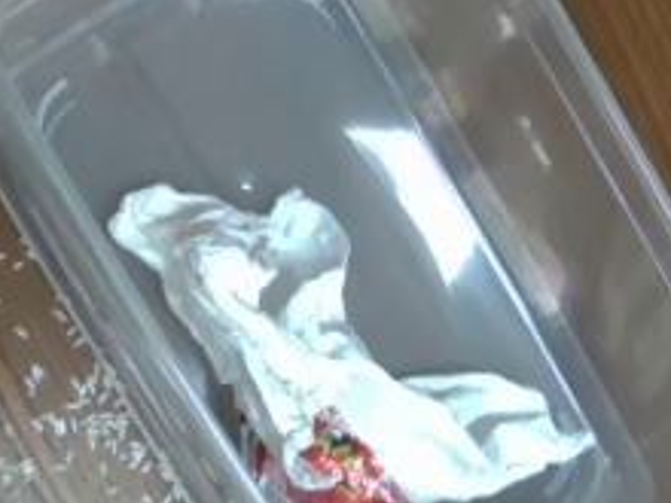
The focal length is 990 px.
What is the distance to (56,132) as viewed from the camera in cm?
40.5

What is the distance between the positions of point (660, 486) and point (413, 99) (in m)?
0.210

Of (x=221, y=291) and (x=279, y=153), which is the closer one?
(x=221, y=291)

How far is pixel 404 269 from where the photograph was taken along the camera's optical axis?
46.6 centimetres

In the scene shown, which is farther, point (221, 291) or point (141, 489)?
point (141, 489)

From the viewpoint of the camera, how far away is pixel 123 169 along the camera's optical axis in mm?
416

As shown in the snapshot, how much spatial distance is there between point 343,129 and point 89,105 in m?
0.114

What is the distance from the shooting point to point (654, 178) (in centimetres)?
39.8

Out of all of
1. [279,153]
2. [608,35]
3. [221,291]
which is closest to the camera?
[221,291]

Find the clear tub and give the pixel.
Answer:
[581, 166]

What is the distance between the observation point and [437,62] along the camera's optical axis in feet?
1.483

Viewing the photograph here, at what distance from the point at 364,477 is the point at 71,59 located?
210 millimetres

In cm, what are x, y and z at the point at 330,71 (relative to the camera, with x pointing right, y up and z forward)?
(-0.5, 7.9, 46.0)

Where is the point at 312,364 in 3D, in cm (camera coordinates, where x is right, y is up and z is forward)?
(-1.0, -4.2, 37.8)

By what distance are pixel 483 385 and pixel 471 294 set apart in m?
0.049

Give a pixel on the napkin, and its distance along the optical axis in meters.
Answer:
(306,333), 0.383 meters

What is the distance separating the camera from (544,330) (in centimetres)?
49.1

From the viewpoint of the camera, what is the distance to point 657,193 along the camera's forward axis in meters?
0.398

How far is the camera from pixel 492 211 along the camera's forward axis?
47.8cm
